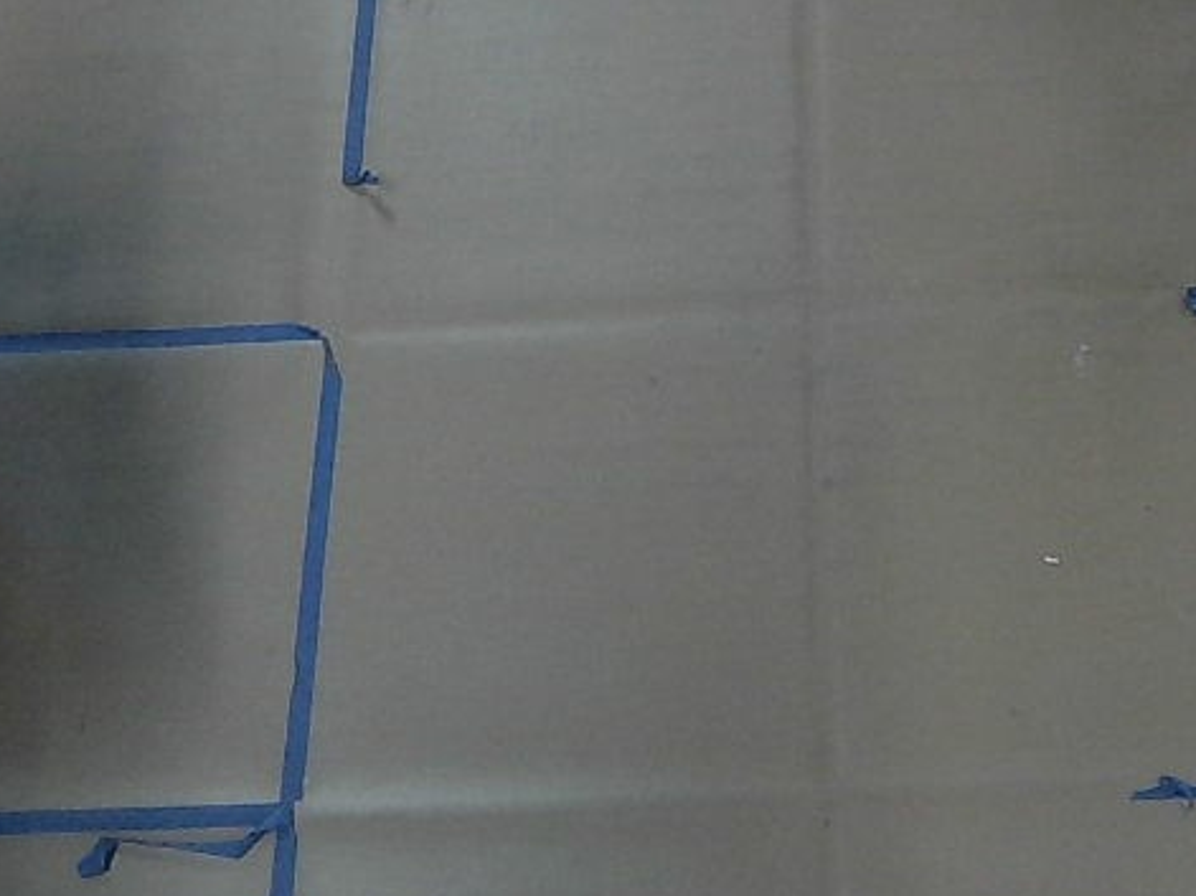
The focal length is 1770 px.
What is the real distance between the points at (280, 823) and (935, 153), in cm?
45.3
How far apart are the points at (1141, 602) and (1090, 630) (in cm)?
2.9
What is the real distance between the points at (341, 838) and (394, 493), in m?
0.163
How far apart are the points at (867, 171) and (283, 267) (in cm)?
30.4
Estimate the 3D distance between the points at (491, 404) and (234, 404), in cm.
13.0
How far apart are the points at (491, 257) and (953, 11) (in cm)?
27.9
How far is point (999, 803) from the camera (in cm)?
77.9
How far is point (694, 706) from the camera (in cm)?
80.4
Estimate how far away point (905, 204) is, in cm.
90.6
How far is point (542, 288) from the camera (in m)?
0.900
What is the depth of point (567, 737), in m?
0.803
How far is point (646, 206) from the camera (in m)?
0.913
